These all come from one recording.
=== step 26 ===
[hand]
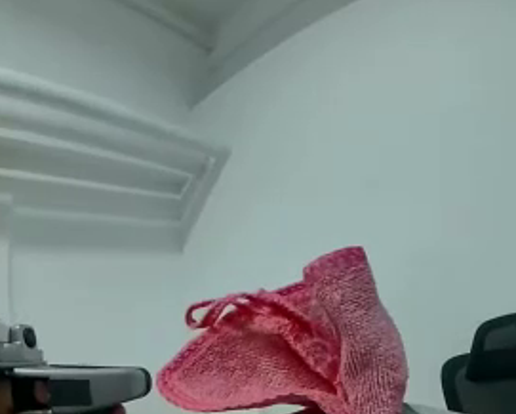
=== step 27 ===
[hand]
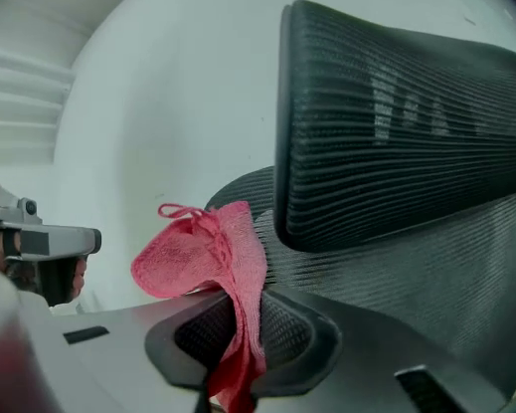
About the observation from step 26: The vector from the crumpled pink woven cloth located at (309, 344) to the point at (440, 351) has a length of 921 mm.
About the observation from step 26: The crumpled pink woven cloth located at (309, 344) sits 90 mm from the camera.
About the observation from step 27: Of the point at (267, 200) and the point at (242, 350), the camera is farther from the point at (267, 200).
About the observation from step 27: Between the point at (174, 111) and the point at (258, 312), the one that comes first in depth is the point at (258, 312).
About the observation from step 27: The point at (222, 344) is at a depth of 78 mm.
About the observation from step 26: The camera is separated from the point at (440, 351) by 708 mm.
